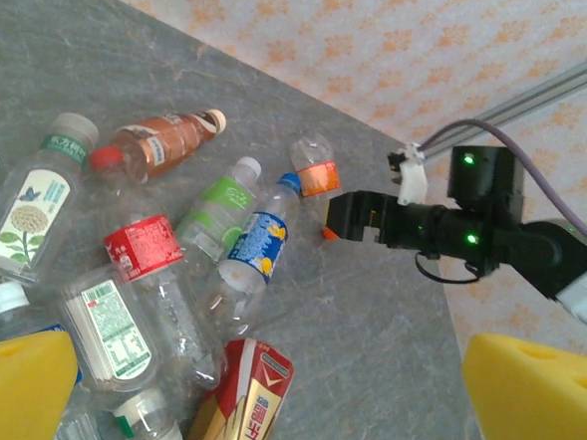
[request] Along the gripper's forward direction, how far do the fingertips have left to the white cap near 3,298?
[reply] The axial distance from the jaws to the white cap near 3,298 is 14.7 cm.
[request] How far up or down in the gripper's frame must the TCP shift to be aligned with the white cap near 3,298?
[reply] The up/down offset of the white cap near 3,298 from the tool axis, in the end effector's frame, is 10.8 cm down.
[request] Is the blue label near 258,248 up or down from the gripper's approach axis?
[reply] In gripper coordinates, the vertical direction toward the blue label near 258,248 is down.
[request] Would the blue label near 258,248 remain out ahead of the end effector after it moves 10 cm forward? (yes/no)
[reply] yes
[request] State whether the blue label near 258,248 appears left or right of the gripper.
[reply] In this image, the blue label near 258,248 sits on the gripper's left.
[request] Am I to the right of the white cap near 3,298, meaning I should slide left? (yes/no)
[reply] yes
